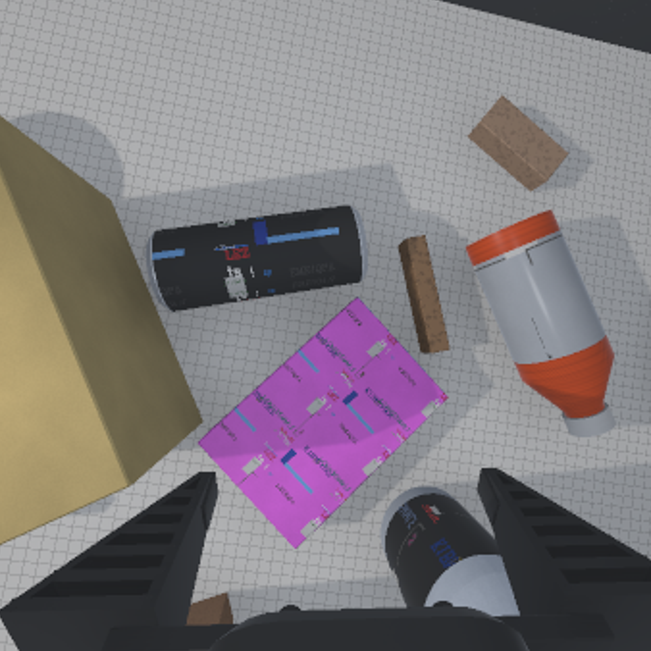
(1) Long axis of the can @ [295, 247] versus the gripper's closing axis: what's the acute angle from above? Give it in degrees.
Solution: 10
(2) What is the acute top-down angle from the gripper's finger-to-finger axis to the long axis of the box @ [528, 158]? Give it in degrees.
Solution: 40
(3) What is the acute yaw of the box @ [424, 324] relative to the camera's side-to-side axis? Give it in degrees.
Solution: 78
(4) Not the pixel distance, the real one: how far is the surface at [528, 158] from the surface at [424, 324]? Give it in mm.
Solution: 149
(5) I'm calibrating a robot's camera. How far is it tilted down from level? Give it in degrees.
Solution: 85
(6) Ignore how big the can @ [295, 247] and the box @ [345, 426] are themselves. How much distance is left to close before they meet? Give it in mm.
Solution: 10
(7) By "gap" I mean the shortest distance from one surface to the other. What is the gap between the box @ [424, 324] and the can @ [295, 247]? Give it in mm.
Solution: 34
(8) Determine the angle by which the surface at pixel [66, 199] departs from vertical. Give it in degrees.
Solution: 0
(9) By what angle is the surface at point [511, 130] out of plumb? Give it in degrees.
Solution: 90
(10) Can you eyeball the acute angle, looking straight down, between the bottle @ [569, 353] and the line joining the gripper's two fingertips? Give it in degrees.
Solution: 67
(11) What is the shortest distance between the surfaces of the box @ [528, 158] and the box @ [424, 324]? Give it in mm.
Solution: 95
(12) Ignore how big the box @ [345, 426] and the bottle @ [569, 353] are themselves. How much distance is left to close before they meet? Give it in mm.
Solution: 56
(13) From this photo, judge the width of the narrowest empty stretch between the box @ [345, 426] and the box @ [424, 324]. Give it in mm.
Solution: 12
